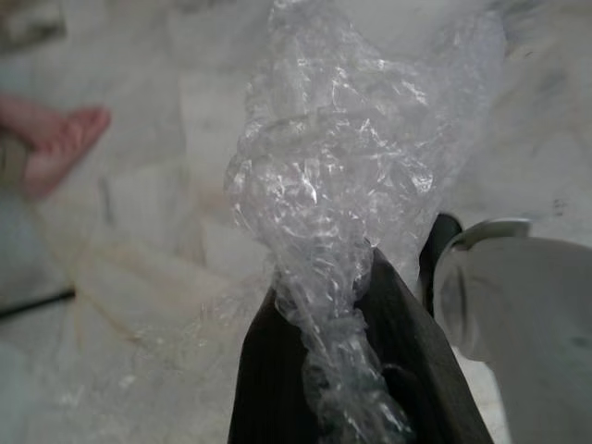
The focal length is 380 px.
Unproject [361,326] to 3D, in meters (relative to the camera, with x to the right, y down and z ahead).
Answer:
(0.011, 0.018, 0.063)

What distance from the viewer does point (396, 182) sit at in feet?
0.335

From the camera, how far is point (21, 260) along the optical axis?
911mm

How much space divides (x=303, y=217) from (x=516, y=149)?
636 mm

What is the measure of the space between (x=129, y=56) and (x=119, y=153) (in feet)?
0.770

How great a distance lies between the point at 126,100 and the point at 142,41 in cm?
14.8

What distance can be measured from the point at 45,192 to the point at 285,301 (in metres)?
1.021

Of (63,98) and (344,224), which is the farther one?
(63,98)

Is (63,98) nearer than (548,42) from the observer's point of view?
No

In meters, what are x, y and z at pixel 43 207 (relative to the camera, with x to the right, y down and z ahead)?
(-0.623, -0.032, 0.907)

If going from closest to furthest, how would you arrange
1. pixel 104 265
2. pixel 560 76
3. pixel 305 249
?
1. pixel 305 249
2. pixel 560 76
3. pixel 104 265

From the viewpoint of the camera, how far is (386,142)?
4.06 inches

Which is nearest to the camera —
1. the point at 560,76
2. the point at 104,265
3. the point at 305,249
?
the point at 305,249

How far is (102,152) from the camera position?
0.879 m

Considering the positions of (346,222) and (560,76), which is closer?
(346,222)

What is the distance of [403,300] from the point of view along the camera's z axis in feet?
0.216

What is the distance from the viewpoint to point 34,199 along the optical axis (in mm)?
916

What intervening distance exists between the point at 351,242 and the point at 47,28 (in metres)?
1.192

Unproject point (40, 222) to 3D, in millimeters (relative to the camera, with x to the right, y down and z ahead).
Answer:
(-632, 4, 910)

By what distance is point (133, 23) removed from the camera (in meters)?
0.891

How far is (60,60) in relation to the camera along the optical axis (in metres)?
0.932

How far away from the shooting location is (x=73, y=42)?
3.043 feet

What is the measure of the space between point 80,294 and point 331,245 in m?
0.948
